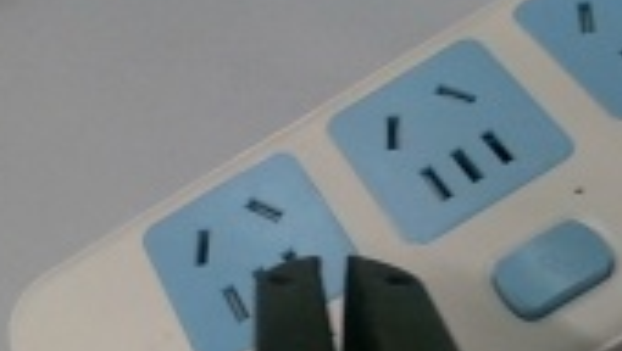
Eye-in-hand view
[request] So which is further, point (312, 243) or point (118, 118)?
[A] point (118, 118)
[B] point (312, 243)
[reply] A
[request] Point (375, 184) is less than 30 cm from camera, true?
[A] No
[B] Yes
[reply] B
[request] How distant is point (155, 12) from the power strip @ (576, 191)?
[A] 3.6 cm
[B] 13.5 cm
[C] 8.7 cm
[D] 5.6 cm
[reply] B
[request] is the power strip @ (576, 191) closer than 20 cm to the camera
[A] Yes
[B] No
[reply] A
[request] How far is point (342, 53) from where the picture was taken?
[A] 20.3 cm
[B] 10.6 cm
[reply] A
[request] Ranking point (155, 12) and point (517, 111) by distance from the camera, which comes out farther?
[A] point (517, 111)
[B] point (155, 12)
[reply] B
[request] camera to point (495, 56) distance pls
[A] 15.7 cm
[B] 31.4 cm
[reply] A
